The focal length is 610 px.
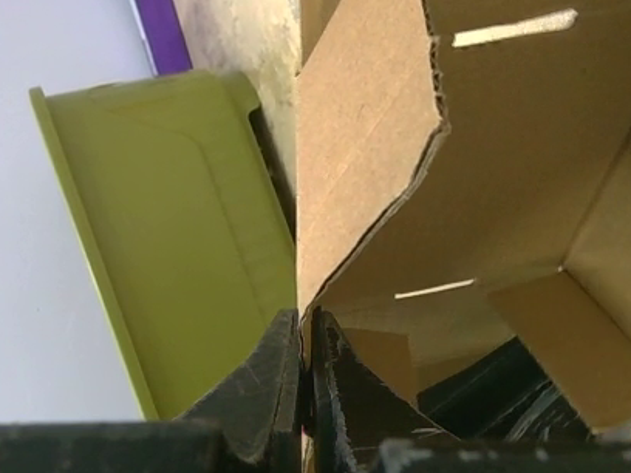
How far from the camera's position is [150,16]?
0.674 m

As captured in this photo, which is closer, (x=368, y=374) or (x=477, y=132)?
(x=368, y=374)

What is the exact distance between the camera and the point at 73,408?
0.666 m

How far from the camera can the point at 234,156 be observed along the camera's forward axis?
1.581ft

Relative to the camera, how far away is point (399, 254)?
193mm

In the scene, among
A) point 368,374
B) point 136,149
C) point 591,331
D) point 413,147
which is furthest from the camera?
point 136,149

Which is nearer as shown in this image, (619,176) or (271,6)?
(619,176)

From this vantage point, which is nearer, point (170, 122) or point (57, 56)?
point (170, 122)

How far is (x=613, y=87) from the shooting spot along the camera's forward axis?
164mm

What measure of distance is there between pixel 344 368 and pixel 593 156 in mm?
122

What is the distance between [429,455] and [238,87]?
493mm

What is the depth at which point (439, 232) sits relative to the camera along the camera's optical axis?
191mm

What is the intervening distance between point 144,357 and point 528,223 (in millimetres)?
310

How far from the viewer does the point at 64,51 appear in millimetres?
698

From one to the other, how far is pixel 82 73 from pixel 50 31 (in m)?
0.059

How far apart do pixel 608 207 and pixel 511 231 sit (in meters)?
0.032

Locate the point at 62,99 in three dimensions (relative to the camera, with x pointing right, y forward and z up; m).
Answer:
(-0.188, 0.453, 0.102)

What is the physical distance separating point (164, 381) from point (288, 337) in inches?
13.21

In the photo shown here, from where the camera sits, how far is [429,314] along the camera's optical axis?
0.221 metres

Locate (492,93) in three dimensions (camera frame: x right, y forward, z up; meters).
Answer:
(0.045, 0.155, 0.036)

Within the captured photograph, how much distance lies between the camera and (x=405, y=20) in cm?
8.5

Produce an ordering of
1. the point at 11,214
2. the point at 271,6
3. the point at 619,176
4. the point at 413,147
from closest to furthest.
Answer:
the point at 413,147 → the point at 619,176 → the point at 271,6 → the point at 11,214

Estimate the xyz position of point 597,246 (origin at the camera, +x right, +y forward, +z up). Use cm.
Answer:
(9.6, 20.6, -0.3)
